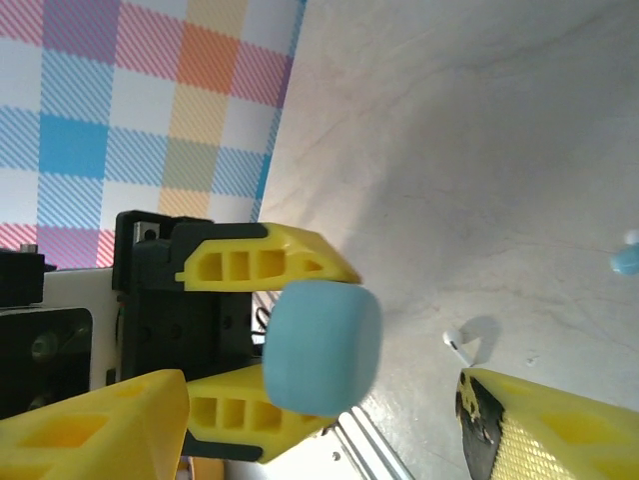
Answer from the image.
Prompt: What sign is the white earbud at [458, 343]'s horizontal offset from centre if rightward counts as positive, negative or positive?
Response: positive

Prompt: If this photo were flipped left to right, which half would the white earbud at [458, 343] appear in, right or left?
Response: left

